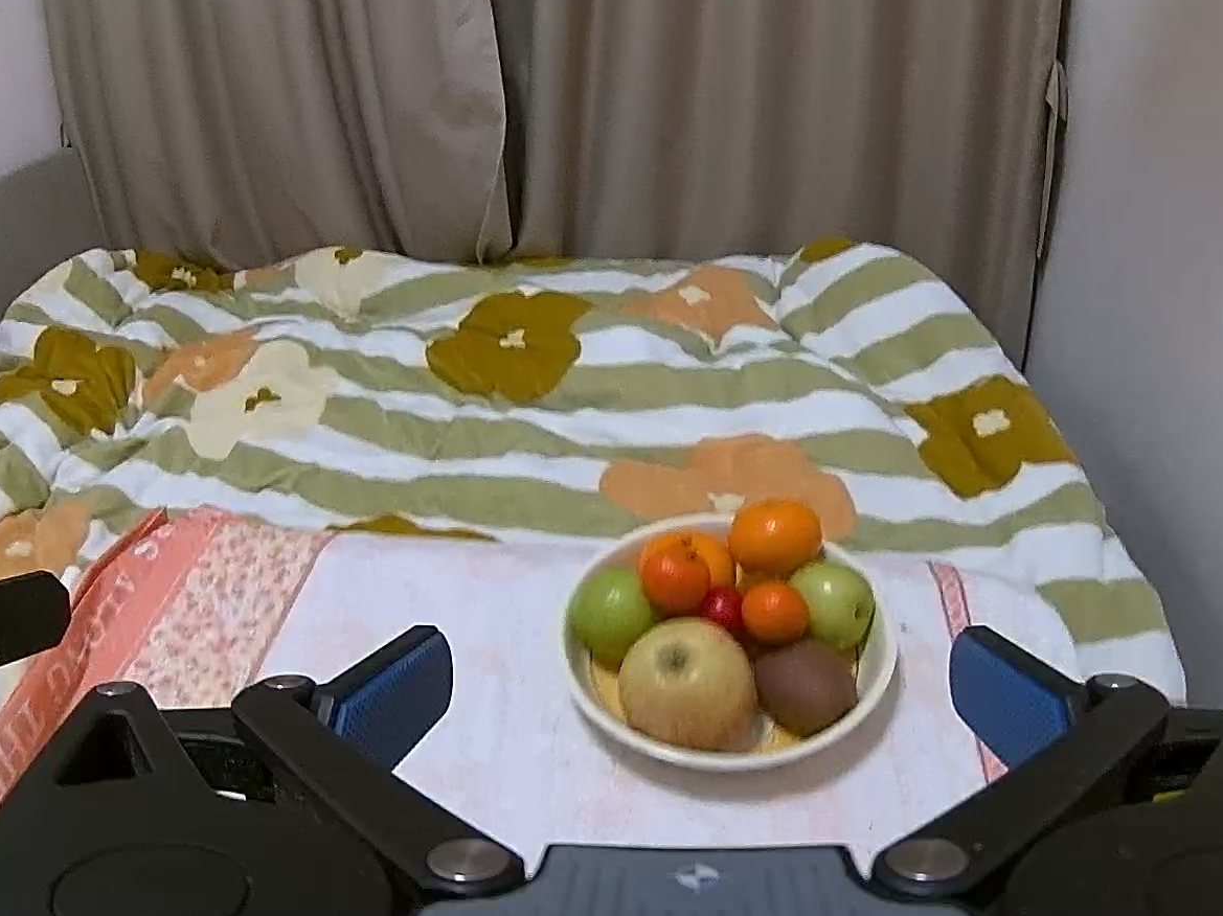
**Question:** Next: overall length of the green apple near (837, 596).
**Answer:** 57 mm

**Question:** Estimate the true distance between the green apple near (837, 596) and the large orange near (773, 534).
**Answer:** 57 mm

